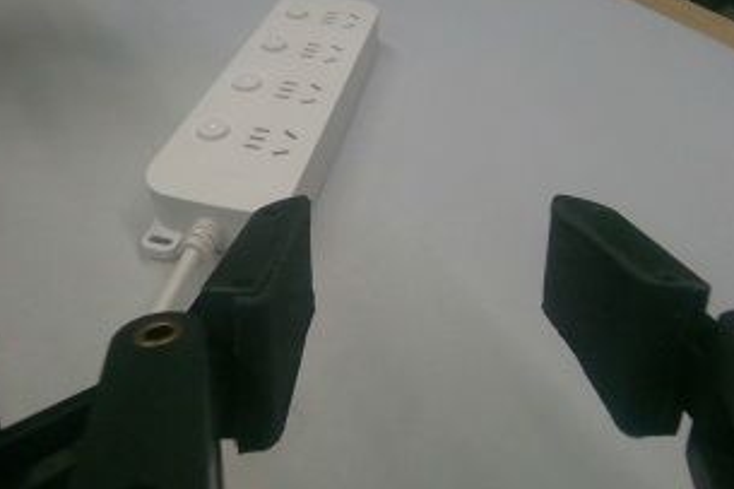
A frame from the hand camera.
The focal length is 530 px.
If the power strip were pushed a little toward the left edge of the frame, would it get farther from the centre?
yes
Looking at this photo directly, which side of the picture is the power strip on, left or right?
left
